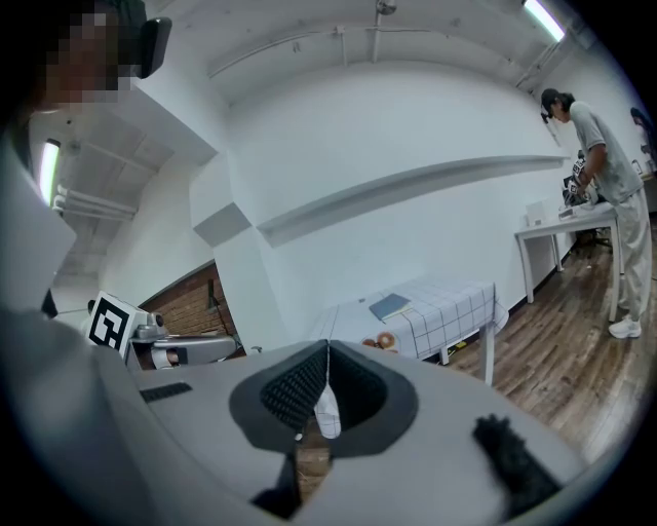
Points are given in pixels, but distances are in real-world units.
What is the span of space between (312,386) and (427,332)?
21.02 inches

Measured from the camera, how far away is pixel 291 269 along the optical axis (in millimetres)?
1135

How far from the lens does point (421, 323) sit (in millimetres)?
460

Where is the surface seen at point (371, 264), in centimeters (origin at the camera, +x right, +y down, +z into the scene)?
(29.1, 2.0, 107.0)

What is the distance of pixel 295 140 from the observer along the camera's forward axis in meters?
0.982

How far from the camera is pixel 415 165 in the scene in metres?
0.893

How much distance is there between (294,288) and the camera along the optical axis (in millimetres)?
1131

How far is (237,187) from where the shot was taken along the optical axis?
90.7 centimetres

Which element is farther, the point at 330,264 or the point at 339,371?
the point at 330,264

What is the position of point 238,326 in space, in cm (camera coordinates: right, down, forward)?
(-65.8, 46.7, 98.0)

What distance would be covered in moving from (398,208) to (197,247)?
5.494 ft

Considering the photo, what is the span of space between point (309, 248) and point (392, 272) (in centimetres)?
62.4

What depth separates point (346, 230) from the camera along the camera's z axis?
3.586 feet

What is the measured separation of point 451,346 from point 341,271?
1.086 metres

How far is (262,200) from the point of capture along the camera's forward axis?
1000mm

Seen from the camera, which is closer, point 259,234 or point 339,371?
point 339,371

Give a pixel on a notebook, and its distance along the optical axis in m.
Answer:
(389, 306), 0.649 m

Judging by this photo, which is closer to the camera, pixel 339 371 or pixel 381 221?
pixel 339 371
